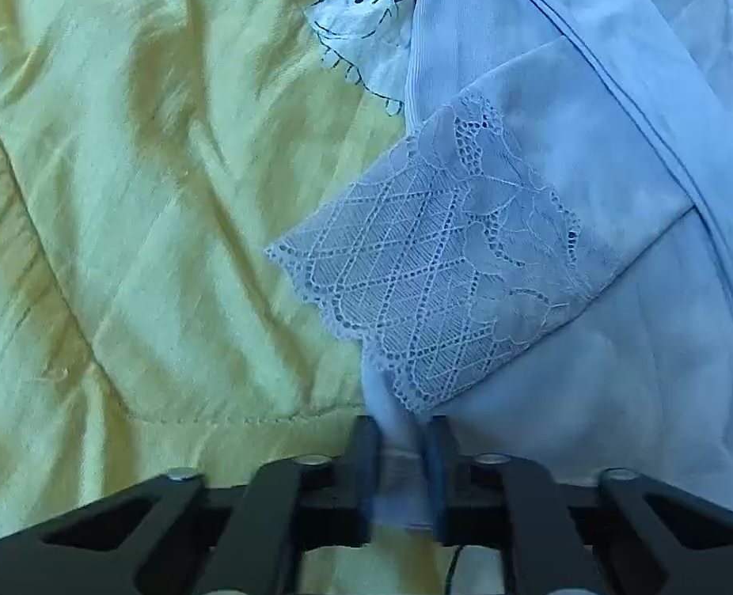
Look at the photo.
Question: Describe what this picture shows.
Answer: A black two-fingered gripper is at the edge of a pale, bluish-looking folded cloth with a lace corner, which lies on a yellow quilted cover.

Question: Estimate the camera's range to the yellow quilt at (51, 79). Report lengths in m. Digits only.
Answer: 0.145

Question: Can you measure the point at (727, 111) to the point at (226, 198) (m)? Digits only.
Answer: 0.305

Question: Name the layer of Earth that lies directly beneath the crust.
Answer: The mantle

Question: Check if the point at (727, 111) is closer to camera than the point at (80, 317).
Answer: No

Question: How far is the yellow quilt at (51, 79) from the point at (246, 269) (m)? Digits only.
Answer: 0.081

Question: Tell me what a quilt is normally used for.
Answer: It is normally used to keep someone warm in bed.

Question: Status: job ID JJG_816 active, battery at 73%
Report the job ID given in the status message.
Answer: JJG_816

